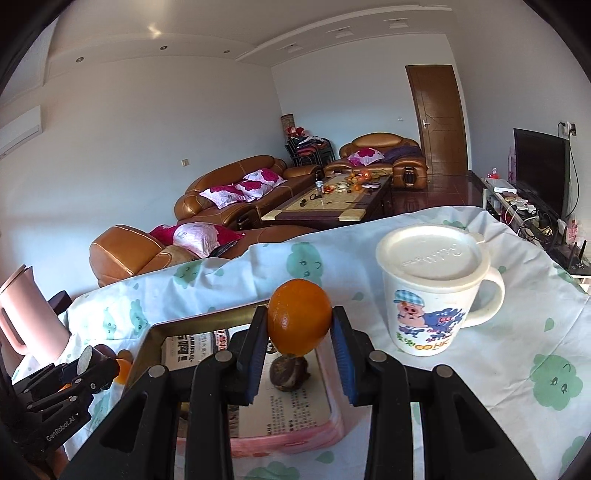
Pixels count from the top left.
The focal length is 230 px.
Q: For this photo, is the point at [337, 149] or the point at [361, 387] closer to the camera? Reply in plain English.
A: The point at [337, 149] and the point at [361, 387] differ in depth, and the closer of them is the point at [361, 387].
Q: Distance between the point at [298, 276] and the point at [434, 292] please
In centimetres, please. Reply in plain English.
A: The point at [298, 276] and the point at [434, 292] sit about 17.3cm from each other.
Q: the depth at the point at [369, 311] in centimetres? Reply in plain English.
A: The depth of the point at [369, 311] is 24.3cm.
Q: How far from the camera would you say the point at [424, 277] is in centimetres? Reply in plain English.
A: Looking through the camera, the point at [424, 277] is about 14.1cm away.
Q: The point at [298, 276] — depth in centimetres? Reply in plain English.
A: Looking through the camera, the point at [298, 276] is about 27.6cm away.
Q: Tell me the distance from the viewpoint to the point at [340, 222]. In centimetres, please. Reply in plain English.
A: The z-distance from the camera to the point at [340, 222] is 138.0cm.
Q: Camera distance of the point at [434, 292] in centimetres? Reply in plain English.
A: In this image, the depth of the point at [434, 292] is roughly 12.6cm.
